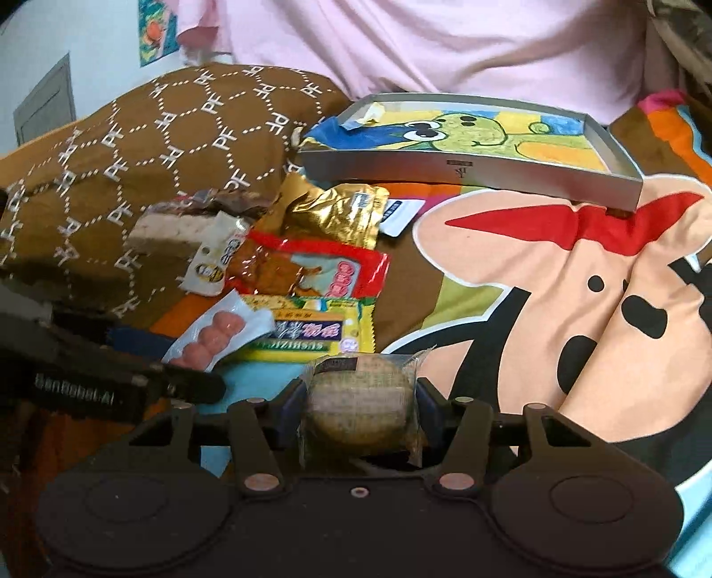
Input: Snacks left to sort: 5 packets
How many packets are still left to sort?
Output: There are 5 packets left to sort.
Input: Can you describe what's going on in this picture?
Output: A black gripper is holding a round, pale item in clear wrapping above a bed or sofa covered with colourful cartoon-print fabric. Several packaged snacks are piled behind it, and a shallow grey box with a cartoon picture inside sits further back. Pink fabric hangs in the background, and another black gripper arm reaches in from the left.
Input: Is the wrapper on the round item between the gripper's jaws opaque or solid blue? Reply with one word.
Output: Neither
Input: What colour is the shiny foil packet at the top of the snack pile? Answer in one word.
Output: Gold
Input: The spot at column 440, row 347 and the wrapped round cake at column 361, row 400: which one is nearer to the camera? Return JSON.
Output: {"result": "wrapped round cake at column 361, row 400"}
